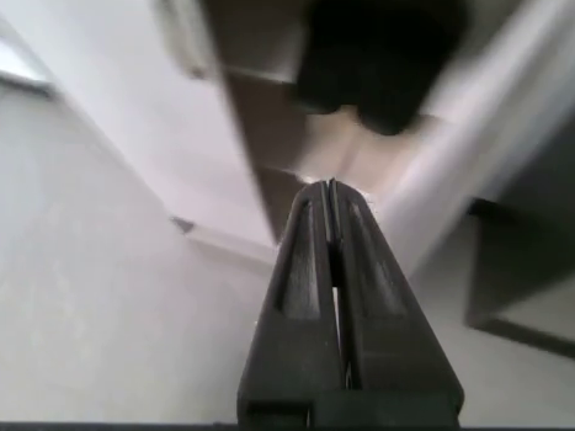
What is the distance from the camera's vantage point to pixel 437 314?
989mm

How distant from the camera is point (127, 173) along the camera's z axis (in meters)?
1.18

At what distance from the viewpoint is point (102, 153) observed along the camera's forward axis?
1.21 meters

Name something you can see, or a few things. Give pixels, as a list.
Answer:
- black slippers [382, 58]

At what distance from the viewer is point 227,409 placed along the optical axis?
89.8 cm
